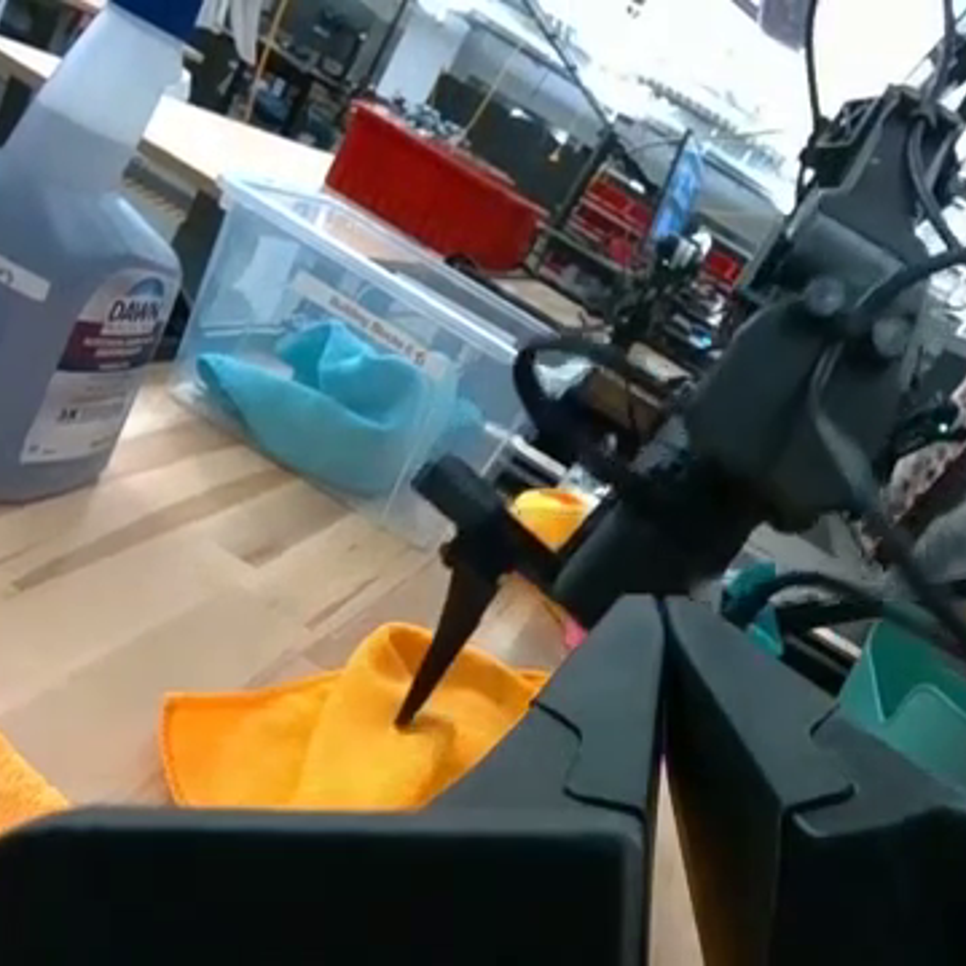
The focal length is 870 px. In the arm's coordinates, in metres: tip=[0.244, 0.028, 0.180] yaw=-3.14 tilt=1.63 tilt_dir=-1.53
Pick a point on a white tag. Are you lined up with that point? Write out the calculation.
White tag: pixel (25, 283)
Where the gripper would land if lowered vertically: below the image
Offset right in the image ≈ -0.230 m
Offset up in the image ≈ 0.263 m
Image right, in the arm's axes = (cos(yaw), sin(yaw)) = (cos(-3.14), sin(-3.14)) = (-1.000, -0.002)
Image up, in the arm's axes = (-sin(yaw), cos(yaw)) = (0.002, -1.000)
Move = offset right · image right + offset up · image up = -0.230 · (-1.000, -0.002) + 0.263 · (0.002, -1.000) = (0.231, -0.263) m
Target = tip + move = (0.244, 0.028) + (0.231, -0.263) = (0.475, -0.235) m
Distance to move = √(0.231² + (-0.263)²) = 0.350 m
Lined up (within 0.02 m)? 0.350 ≥ 0.02, so no
